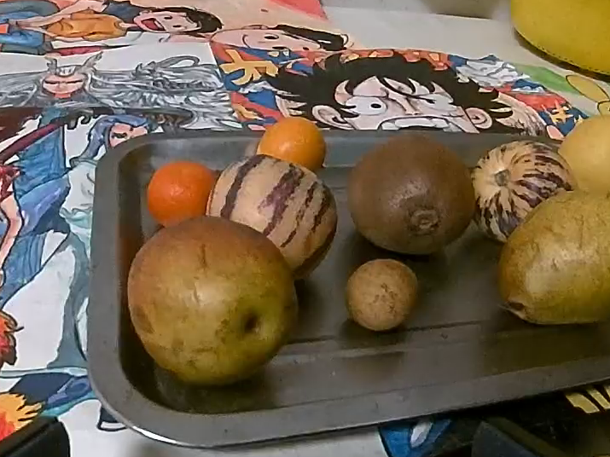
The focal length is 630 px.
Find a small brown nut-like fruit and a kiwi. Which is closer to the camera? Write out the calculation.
Small brown nut-like fruit: pixel (380, 294), depth: about 22.8 cm
Kiwi: pixel (410, 193), depth: about 25.5 cm
Comparison: 22.8 < 25.5
Answer: small brown nut-like fruit
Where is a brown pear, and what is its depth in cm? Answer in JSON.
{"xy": [210, 297], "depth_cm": 17.8}
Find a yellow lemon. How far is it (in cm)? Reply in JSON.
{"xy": [607, 156], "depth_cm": 30.1}
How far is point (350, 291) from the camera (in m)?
0.233
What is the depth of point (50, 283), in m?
0.253
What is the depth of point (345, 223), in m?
0.300
